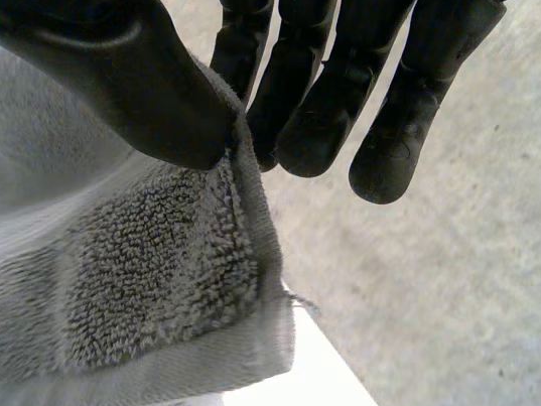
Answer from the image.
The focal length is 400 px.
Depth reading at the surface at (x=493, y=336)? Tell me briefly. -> The surface at (x=493, y=336) sits about 632 mm away.
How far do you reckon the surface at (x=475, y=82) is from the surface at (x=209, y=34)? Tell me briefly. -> Approximately 494 mm.
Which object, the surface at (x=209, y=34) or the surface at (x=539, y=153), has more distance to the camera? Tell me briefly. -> The more distant is the surface at (x=209, y=34).
